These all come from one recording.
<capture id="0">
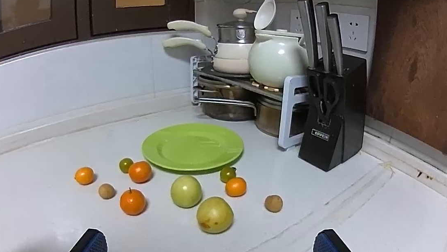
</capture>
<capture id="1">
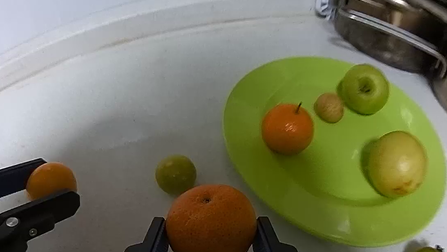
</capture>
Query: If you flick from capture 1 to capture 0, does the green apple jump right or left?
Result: Left.
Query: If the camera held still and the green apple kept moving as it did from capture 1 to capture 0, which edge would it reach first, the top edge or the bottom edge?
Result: The bottom edge.
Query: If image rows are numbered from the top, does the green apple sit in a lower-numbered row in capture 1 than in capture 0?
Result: Yes.
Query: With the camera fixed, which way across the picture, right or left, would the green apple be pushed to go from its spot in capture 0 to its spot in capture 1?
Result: Right.
